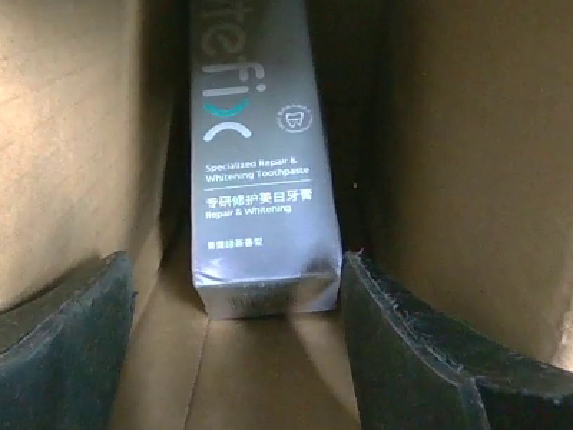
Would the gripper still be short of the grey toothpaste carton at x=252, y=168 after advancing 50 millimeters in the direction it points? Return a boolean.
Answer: False
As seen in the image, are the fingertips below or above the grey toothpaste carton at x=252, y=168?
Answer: Below
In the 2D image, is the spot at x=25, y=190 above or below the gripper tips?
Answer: Above
